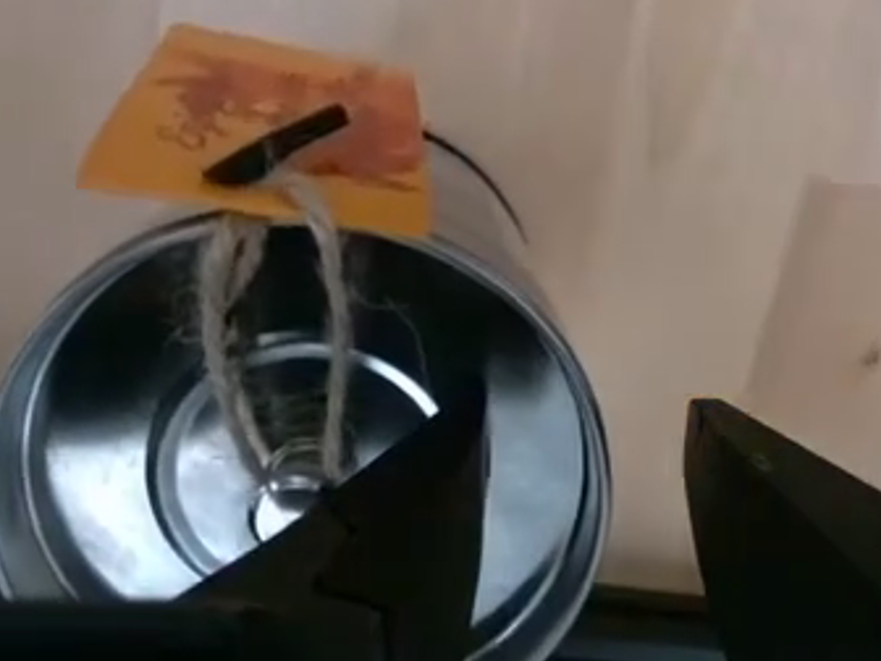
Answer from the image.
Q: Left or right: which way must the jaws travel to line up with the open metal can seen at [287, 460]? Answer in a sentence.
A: The answer is left.
